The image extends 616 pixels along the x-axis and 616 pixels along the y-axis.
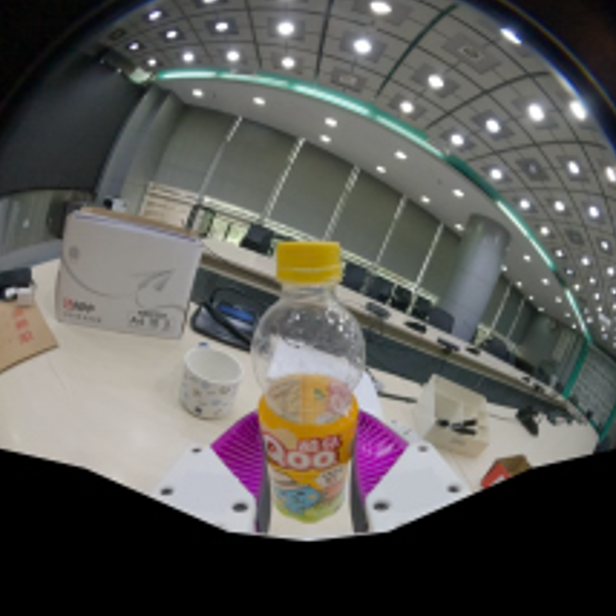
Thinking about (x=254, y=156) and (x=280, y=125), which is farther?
(x=254, y=156)

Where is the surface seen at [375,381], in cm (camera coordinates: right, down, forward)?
(20.4, 22.1, 71.9)

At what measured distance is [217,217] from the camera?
4.61 meters

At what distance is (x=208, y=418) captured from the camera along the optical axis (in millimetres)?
344

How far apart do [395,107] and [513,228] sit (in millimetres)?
3052

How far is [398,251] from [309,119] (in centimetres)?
369.6

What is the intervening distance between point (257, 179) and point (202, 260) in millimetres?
3708

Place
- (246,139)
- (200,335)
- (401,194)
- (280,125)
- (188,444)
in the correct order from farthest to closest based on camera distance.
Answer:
(401,194), (246,139), (280,125), (200,335), (188,444)

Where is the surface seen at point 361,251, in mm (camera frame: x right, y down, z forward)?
(1208, -1280, 5543)

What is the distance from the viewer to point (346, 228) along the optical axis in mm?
5305

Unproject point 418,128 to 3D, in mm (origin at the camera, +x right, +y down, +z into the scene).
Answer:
(1431, -2344, 2373)

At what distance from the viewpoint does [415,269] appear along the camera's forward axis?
594.9 centimetres

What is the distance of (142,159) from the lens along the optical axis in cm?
322.8

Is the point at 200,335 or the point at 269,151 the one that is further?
the point at 269,151

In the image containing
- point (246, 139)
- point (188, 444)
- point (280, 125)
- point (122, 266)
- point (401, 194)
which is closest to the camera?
point (188, 444)

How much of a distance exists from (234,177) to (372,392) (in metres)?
5.04

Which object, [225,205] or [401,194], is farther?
[401,194]

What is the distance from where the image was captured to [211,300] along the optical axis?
64.5 centimetres

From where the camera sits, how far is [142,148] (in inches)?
118.80

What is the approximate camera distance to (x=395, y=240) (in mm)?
5607

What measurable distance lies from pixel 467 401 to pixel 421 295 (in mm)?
6220

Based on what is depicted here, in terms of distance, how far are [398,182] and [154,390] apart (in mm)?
5604

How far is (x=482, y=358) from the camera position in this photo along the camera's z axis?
2.23 metres
